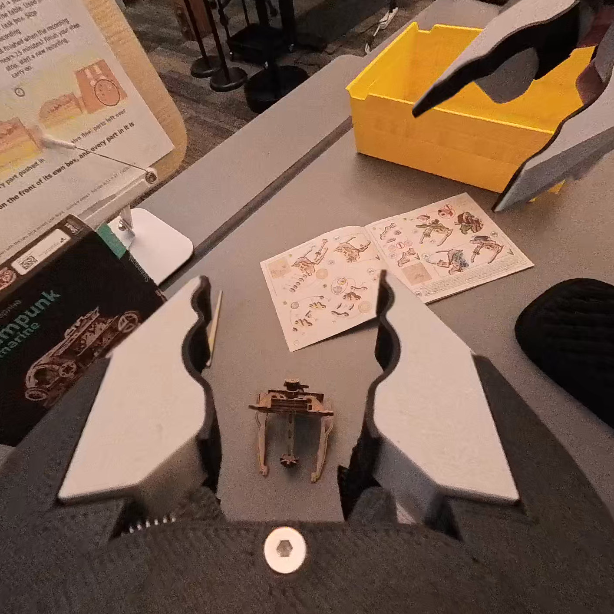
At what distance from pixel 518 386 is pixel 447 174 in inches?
12.15

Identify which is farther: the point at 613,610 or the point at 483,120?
the point at 483,120

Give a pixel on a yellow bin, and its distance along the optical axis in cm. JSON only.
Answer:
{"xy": [420, 133], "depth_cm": 47.4}

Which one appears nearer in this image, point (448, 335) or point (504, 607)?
point (504, 607)

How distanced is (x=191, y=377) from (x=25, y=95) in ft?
1.18

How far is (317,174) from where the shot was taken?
54.9 cm

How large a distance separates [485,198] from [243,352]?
1.253 feet

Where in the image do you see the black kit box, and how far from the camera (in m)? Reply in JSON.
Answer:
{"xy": [28, 337], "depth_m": 0.283}

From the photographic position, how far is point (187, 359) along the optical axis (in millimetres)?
90

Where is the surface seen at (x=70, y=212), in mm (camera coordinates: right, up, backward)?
(-231, 92, -332)

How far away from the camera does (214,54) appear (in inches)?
95.30

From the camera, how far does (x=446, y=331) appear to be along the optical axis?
10.1 centimetres

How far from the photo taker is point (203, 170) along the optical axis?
0.59m

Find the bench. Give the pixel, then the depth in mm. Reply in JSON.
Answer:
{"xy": [249, 490], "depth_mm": 324}

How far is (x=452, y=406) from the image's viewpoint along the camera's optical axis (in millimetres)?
78

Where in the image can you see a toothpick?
[214,325]

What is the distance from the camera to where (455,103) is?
0.60 meters

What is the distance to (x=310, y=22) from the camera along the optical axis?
246.8 cm

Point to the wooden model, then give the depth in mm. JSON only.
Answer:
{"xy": [291, 427], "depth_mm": 315}

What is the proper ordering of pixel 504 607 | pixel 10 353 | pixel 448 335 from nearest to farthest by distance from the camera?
1. pixel 504 607
2. pixel 448 335
3. pixel 10 353

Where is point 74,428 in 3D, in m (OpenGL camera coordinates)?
(-0.048, -0.025, -0.071)

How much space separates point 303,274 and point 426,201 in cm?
20.7
